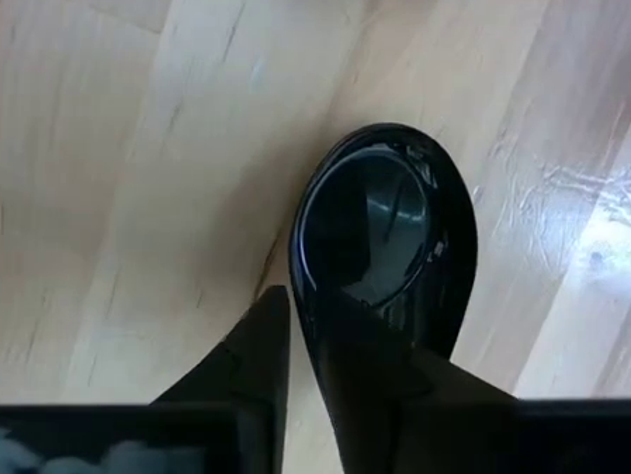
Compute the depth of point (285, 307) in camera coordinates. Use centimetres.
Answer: 9.3 cm from the camera.
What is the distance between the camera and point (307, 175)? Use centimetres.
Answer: It's 11.4 cm away.
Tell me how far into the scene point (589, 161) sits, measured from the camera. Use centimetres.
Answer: The depth is 14.3 cm.
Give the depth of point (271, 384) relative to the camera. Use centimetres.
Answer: Around 6.3 cm.
